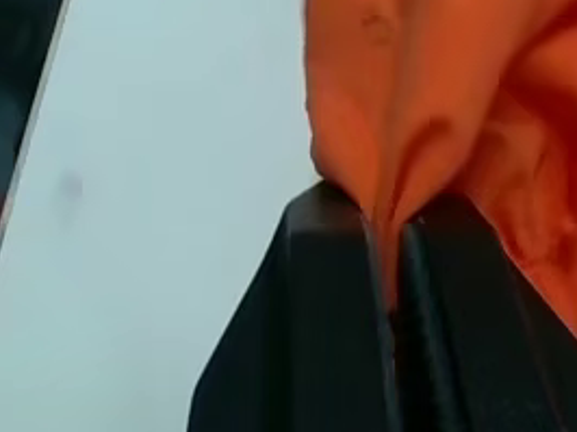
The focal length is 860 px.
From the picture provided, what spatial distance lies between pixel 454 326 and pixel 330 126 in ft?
0.089

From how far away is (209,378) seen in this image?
7.0 cm

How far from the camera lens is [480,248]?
7.7cm

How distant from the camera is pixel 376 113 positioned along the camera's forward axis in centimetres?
8.9

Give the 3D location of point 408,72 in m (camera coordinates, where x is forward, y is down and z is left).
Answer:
(0.087, -0.015, -0.012)

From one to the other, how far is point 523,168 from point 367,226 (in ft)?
0.134

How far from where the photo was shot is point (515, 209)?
10.4 cm

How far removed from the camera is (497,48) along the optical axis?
9.5 centimetres

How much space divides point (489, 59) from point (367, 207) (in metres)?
0.025

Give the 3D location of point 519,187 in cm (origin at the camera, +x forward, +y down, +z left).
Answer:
(10.8, -0.4, -2.9)

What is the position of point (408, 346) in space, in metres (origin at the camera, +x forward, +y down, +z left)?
(0.074, 0.011, -0.010)

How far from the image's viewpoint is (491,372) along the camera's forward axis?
0.219 feet

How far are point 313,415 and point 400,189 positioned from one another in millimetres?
28

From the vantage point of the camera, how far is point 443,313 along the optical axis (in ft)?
0.233

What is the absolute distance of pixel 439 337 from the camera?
0.070 meters

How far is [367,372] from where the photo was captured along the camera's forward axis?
66mm
